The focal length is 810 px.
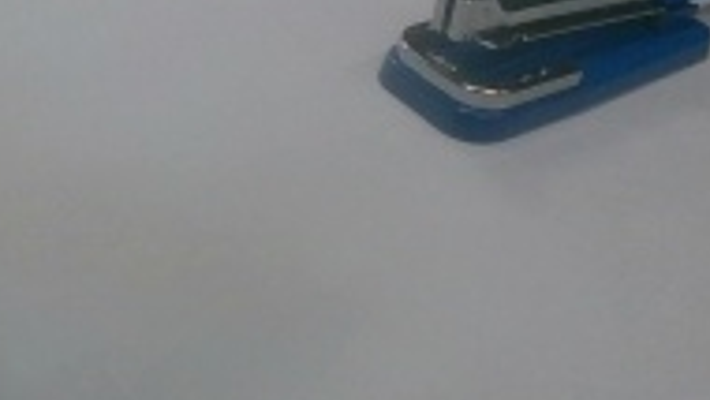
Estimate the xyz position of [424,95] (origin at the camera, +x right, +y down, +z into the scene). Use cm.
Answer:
(2.2, -3.5, 28.2)

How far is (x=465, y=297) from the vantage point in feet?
0.714

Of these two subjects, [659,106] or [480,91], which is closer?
[480,91]

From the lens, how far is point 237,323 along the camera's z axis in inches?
7.90

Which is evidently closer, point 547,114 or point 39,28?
point 547,114

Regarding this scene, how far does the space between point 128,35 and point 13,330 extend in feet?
0.502

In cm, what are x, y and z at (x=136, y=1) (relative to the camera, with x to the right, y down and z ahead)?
(-9.0, -8.0, 33.2)

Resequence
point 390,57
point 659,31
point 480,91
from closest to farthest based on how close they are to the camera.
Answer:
point 480,91 → point 390,57 → point 659,31

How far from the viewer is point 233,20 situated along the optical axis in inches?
12.89

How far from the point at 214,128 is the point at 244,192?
0.114 feet

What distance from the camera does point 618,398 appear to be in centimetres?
19.6

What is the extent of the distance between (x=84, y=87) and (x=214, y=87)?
45 millimetres

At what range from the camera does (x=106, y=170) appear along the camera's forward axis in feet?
0.800

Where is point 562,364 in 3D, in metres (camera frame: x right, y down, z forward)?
(0.051, 0.041, 0.202)

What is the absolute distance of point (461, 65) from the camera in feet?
0.922

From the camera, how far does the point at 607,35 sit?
314 mm

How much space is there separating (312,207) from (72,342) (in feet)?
0.268

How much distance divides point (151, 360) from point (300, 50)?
16.1cm

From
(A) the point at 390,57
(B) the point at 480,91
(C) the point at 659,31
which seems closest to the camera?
(B) the point at 480,91

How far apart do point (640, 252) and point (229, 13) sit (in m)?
0.185

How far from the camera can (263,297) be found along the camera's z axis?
209mm

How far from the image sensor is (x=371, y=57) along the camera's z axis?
0.315 metres
